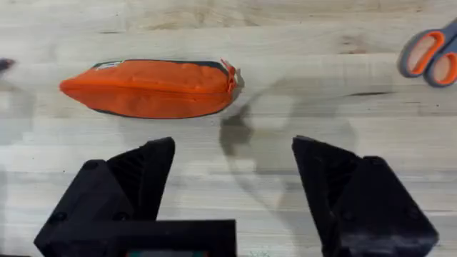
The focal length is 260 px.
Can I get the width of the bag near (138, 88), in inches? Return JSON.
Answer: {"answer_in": 3.2}
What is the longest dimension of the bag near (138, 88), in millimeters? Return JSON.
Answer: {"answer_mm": 222}
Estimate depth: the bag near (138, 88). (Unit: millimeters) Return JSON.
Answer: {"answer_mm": 321}
